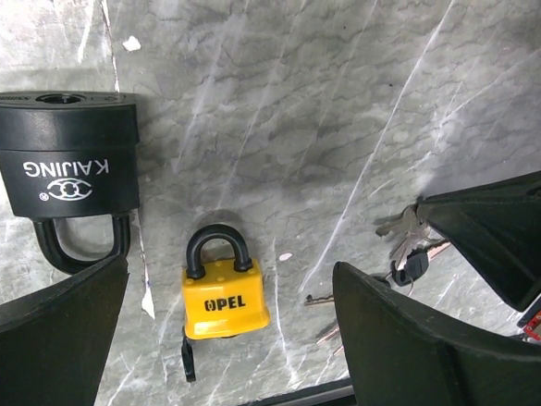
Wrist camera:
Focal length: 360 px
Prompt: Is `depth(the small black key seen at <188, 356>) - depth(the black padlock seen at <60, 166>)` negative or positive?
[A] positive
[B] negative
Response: A

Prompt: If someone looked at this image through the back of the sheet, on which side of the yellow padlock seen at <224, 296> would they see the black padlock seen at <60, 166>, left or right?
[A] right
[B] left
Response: A

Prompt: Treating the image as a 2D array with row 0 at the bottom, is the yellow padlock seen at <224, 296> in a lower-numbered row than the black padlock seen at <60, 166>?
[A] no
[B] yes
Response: B

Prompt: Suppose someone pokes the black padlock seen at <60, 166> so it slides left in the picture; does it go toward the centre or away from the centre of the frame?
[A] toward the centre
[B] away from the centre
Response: B

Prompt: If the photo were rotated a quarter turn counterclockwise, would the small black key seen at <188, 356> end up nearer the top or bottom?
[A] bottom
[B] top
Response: A

